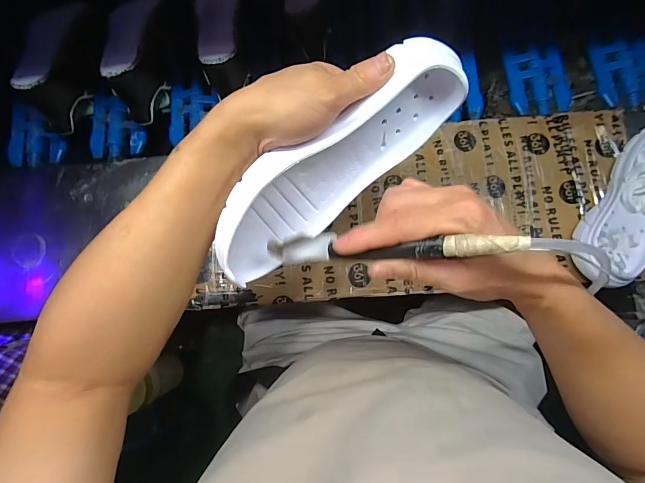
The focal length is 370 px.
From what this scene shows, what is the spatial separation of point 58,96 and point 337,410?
25.44 inches

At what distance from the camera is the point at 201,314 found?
1197 millimetres

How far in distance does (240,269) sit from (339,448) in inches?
5.94

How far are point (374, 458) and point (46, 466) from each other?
196 millimetres

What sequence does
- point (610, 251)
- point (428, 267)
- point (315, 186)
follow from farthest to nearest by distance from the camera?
point (610, 251) → point (315, 186) → point (428, 267)

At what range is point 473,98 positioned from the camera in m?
0.60

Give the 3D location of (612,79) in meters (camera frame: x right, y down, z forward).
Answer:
(0.487, -0.272, 0.616)

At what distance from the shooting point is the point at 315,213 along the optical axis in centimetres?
34.7

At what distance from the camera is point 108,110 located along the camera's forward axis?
0.65m

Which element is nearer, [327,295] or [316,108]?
[316,108]

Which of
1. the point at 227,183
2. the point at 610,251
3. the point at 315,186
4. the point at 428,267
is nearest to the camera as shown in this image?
the point at 428,267

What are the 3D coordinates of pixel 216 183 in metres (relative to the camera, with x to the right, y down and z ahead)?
(-0.081, -0.045, 0.281)

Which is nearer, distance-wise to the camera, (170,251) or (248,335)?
(170,251)

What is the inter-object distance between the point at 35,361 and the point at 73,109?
516 mm

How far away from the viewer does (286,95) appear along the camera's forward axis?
0.26 metres

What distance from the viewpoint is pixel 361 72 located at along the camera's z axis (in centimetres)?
27.7

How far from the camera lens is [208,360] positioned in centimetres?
118.3

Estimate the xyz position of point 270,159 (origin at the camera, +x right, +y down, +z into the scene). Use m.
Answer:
(-0.041, -0.064, 0.287)

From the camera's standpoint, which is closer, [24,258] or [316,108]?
[316,108]

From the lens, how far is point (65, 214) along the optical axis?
0.57m

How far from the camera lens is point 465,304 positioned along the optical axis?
65.0 centimetres

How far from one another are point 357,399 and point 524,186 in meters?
0.41

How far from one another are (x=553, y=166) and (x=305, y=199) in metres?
0.42
